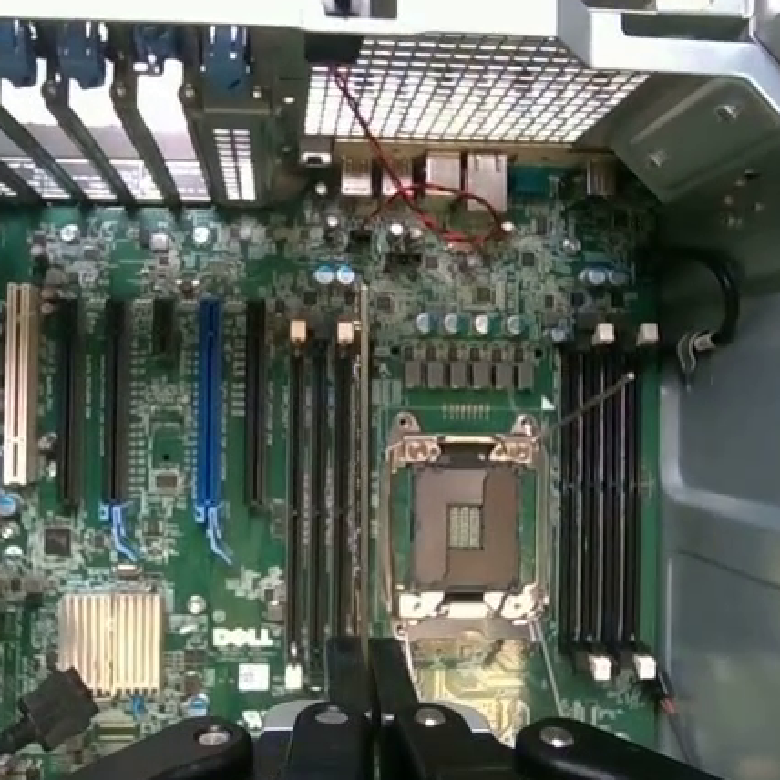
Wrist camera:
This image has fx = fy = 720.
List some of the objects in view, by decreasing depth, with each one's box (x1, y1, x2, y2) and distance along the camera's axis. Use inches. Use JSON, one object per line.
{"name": "black memory slot", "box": [620, 354, 645, 643], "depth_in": 12.9}
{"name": "black memory slot", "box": [603, 350, 627, 654], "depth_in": 12.9}
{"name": "black memory slot", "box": [580, 354, 605, 645], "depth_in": 12.9}
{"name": "black memory slot", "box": [558, 352, 581, 651], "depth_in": 12.8}
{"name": "black memory slot", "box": [330, 346, 354, 636], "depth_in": 12.7}
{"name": "black memory slot", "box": [284, 344, 306, 654], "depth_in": 12.7}
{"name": "black memory slot", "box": [306, 341, 330, 680], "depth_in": 12.7}
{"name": "black memory slot", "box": [244, 301, 268, 510], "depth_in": 12.5}
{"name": "blue expansion slot", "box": [195, 299, 231, 563], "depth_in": 12.4}
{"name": "black memory slot", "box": [102, 299, 131, 503], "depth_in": 12.3}
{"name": "black memory slot", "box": [56, 299, 86, 510], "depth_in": 12.3}
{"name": "white expansion slot", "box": [4, 284, 42, 485], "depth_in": 12.0}
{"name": "black cable", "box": [660, 248, 740, 348], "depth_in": 11.3}

